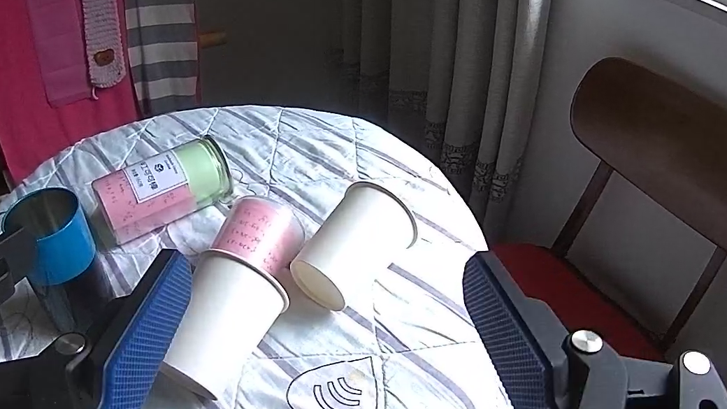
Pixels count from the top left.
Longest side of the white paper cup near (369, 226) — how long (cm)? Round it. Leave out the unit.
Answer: 10
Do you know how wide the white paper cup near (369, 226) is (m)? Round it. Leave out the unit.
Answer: 0.06
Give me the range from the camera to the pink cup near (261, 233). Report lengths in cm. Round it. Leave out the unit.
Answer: 32
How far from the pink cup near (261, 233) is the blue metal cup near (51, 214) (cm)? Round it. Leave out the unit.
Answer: 16
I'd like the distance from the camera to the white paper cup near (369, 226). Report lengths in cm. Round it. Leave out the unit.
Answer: 31
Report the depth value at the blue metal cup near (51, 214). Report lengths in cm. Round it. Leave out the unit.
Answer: 27
